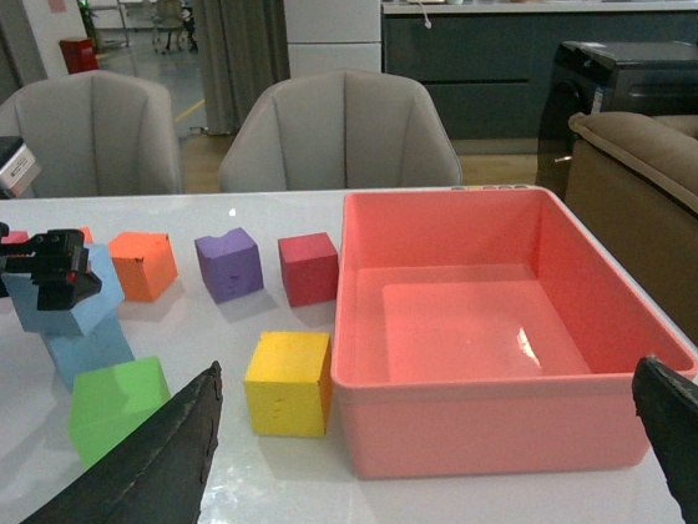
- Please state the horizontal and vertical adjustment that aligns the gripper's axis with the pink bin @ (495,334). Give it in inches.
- 4.9 in right; 10.1 in down
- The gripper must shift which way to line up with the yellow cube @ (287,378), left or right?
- Left
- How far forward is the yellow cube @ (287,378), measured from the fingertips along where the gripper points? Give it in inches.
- 8.2 in
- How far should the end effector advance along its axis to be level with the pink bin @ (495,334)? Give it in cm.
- 33.8 cm
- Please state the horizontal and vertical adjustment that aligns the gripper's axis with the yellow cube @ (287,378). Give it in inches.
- 2.8 in left; 7.8 in down
